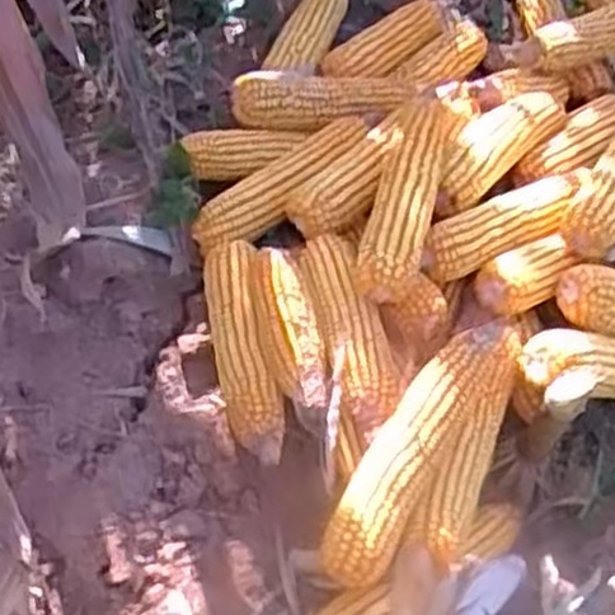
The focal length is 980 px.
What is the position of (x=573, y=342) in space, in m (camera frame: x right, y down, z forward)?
(0.227, 0.030, 0.842)

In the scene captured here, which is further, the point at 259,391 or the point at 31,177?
the point at 31,177

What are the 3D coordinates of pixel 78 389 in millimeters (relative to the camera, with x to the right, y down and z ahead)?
(-201, 72, 856)

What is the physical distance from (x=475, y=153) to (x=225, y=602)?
47.1 cm

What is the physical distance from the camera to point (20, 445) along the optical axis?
0.822 m

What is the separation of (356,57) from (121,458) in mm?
499

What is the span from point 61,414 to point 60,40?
1.574 ft

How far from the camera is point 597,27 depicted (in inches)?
43.48

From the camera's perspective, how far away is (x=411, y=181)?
0.860 meters

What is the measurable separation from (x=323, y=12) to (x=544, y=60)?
242mm

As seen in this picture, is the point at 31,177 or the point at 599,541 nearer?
the point at 599,541

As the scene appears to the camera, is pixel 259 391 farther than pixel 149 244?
No

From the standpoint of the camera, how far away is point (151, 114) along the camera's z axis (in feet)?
3.209

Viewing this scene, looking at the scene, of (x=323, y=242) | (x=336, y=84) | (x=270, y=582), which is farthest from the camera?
(x=336, y=84)

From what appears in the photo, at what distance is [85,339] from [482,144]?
0.416 meters

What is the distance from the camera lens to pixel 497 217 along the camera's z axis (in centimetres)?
90.5

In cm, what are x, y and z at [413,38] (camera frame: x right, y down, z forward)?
(11.6, -29.4, 109.5)

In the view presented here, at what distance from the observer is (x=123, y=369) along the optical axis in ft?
2.898

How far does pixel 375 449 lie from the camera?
777 mm

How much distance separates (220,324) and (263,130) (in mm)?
211

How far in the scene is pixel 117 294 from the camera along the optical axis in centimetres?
90.7

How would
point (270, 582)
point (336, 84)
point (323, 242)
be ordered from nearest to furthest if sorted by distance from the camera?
point (270, 582)
point (323, 242)
point (336, 84)

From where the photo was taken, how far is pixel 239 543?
0.817 m
